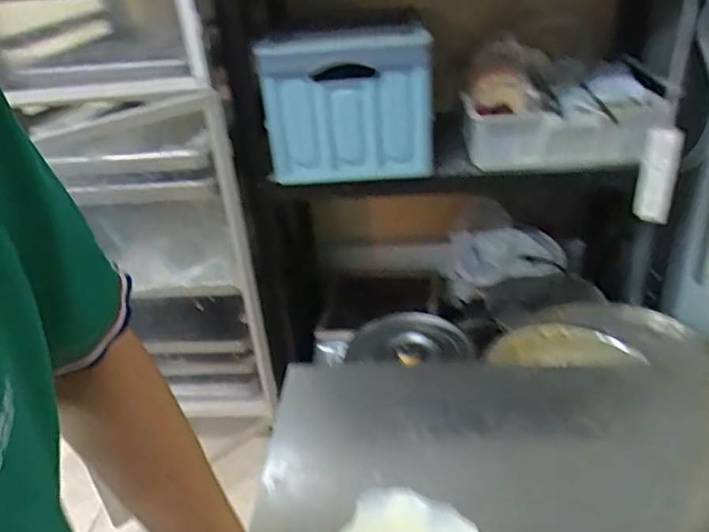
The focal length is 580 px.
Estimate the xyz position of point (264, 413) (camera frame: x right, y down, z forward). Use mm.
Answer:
(-251, 413, 1621)

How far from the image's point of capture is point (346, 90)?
4.282 feet

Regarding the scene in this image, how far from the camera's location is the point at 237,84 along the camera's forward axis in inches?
51.63

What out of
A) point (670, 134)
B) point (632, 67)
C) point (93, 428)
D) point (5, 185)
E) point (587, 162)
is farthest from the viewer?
point (632, 67)

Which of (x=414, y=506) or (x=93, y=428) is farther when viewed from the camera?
(x=414, y=506)

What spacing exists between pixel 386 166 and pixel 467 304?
0.715 meters

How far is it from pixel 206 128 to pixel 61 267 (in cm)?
104.1

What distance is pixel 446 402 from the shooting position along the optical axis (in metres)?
0.703

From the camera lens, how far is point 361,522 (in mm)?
503

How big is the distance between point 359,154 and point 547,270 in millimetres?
759

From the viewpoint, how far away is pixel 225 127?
49.62 inches

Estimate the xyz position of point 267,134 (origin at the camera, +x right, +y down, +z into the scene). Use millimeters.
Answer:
(-204, -308, 1353)

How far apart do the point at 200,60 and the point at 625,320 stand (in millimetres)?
1139

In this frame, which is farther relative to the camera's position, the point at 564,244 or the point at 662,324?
the point at 564,244

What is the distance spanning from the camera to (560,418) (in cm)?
67.4

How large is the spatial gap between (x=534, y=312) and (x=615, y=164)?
42.1 cm

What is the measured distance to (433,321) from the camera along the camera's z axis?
4.900 feet

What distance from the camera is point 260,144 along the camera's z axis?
4.446 ft

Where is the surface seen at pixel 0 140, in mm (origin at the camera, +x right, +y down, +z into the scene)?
(-149, -53, 244)

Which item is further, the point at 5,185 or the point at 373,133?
the point at 373,133

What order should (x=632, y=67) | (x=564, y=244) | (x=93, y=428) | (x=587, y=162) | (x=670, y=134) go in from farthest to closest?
(x=564, y=244)
(x=632, y=67)
(x=587, y=162)
(x=670, y=134)
(x=93, y=428)

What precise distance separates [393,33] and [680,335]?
1.001 metres

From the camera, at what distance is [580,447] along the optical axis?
65.2 centimetres
